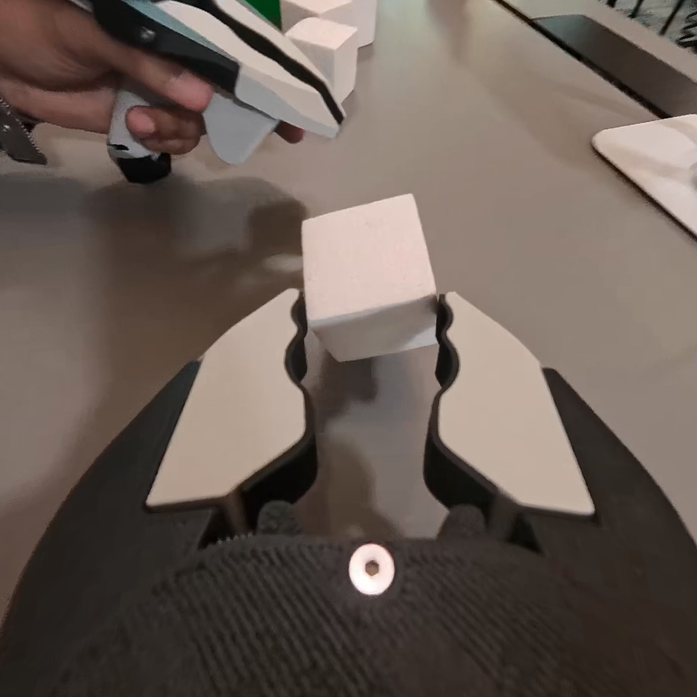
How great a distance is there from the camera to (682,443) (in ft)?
0.594

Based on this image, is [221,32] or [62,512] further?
[221,32]

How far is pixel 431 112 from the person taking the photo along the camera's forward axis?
0.320 metres

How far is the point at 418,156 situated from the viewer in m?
0.288

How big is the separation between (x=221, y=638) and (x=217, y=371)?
56 mm

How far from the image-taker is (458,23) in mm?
420

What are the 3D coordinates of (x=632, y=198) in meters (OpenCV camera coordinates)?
(0.231, -0.123, 0.271)

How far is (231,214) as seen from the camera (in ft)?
0.820

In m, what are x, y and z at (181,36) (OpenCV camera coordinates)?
(-0.071, -0.135, 0.150)

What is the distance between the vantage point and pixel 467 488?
0.071 m

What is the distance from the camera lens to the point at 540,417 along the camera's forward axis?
0.257 feet

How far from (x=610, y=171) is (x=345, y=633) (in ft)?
1.240

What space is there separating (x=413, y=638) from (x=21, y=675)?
0.047 meters

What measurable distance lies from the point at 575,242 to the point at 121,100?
0.301 metres

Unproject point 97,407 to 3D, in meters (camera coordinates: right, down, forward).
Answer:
(-0.118, 0.026, 0.187)

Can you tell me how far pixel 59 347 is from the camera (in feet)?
0.660

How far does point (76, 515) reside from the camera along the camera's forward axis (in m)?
0.066

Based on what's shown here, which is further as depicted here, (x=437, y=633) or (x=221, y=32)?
(x=221, y=32)

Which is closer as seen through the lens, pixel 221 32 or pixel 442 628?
pixel 442 628

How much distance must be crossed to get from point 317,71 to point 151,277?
6.06 inches

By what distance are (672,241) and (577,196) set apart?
0.244ft
